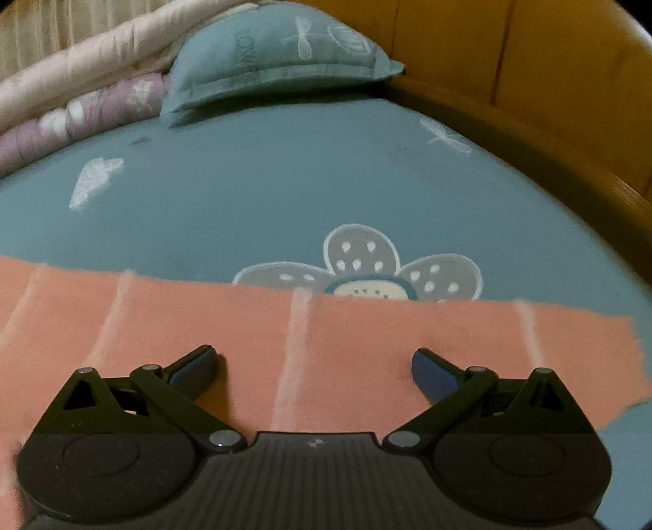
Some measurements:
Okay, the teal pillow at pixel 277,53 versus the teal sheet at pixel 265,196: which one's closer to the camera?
The teal sheet
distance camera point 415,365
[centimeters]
13cm
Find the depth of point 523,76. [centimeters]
26cm
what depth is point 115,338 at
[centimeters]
14cm
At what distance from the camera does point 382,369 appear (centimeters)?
14cm
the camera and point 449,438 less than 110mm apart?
Yes
